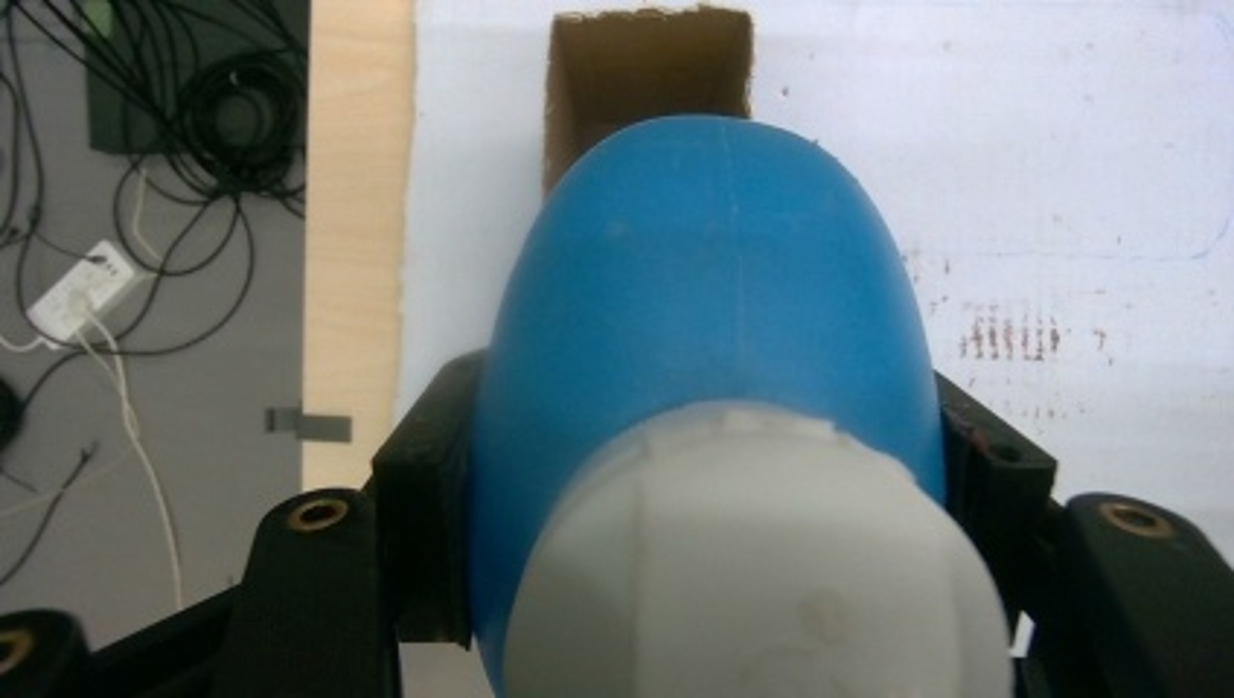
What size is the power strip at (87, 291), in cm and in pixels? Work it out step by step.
Real size: about 21.8 cm
Endpoints: (44, 333), (124, 257)
Size in the image = sqrt((124 - 44)^2 + (333 - 257)^2) = 110 px
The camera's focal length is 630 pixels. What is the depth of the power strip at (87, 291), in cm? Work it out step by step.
Distance = focal length * real size / size in the image = 630 * 21.8 / 110 = 124.9 cm
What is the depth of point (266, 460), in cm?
118.7
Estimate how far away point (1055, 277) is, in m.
0.459
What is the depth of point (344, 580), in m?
0.059
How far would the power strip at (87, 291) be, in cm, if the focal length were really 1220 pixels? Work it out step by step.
Distance = focal length * real size / size in the image = 1220 * 21.8 / 110 = 241.8 cm
